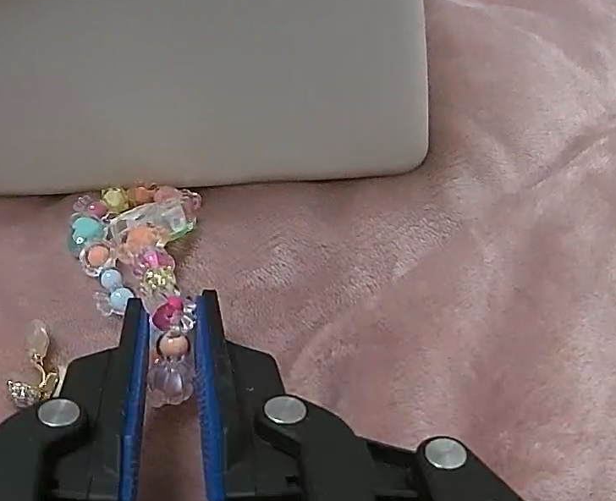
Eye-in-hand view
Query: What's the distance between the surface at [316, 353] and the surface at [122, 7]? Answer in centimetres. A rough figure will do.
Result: Estimated: 10 centimetres.
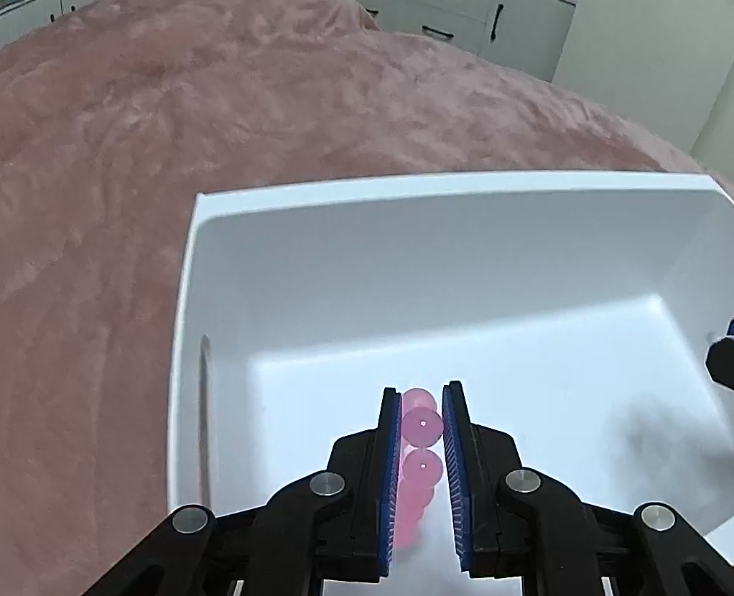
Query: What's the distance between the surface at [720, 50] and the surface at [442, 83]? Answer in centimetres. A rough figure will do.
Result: Estimated: 71 centimetres.
